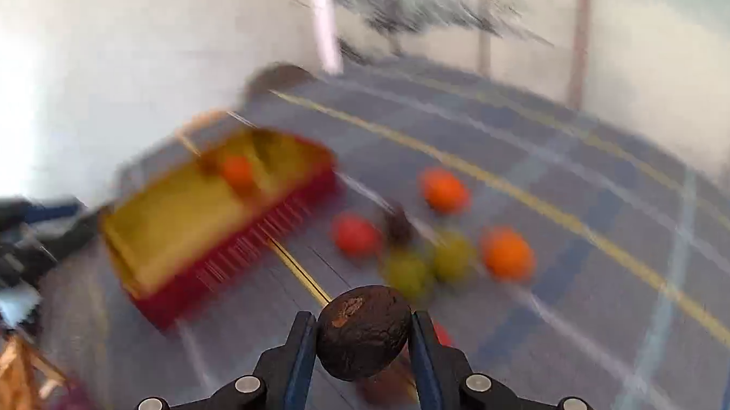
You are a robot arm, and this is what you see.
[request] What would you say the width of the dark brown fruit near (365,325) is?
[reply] Something like 3.7 cm.
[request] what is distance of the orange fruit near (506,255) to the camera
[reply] Maybe 23.3 cm.
